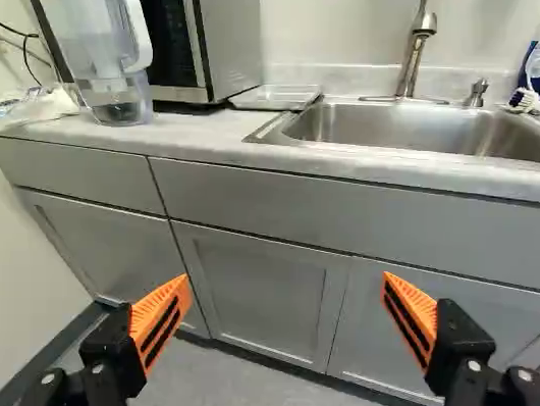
real distance the counter at column 192, row 139 to the gray cabinets at column 259, row 297 ... 0.443 m
depth reading for the sink at column 427, row 129 ... 0.704 m
nearer to lens (the counter at column 192, row 139 / the gray cabinets at column 259, row 297) ... the counter
depth excess of the spot at pixel column 376, row 308 over the spot at pixel column 520, row 369 ... 0.449 m
distance camera to the spot at pixel column 43, row 110 ... 0.654 m
viewer distance to the spot at pixel column 491, row 214 ... 0.360 m
distance the spot at pixel column 520, row 369 to the sink at column 427, row 129 ... 0.765 m
the spot at pixel column 358, row 127 depth from viewpoint ... 0.768 m
